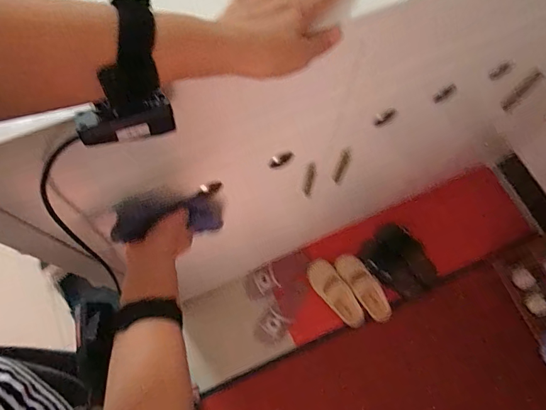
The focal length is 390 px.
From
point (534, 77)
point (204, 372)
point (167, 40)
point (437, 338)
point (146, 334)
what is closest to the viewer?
point (167, 40)

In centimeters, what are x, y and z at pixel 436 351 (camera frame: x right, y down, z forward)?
(56.5, 50.8, 133.9)

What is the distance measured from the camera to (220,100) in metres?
0.369

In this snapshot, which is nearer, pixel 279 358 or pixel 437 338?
pixel 279 358

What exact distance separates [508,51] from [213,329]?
95.6 centimetres

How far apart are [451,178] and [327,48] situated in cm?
105.1

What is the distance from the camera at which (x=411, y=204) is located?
129.5 centimetres

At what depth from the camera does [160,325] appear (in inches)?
14.02

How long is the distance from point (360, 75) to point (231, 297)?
2.739 feet

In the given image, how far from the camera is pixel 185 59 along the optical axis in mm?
257

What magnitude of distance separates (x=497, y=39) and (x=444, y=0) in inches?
7.27

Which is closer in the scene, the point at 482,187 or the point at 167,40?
the point at 167,40

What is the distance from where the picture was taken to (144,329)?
1.162ft

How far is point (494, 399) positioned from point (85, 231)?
4.430 ft

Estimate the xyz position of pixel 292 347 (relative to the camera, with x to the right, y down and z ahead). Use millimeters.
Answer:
(56, 416, 1129)

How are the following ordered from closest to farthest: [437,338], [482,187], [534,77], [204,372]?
[534,77]
[204,372]
[482,187]
[437,338]

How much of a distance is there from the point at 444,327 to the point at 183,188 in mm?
1175

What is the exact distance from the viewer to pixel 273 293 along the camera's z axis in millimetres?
1142

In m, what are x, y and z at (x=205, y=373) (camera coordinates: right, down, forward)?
(-0.191, 0.476, 1.095)

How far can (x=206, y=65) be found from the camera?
268 mm

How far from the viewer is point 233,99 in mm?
377

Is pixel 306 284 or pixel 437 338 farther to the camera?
pixel 437 338

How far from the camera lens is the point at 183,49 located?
0.250 m
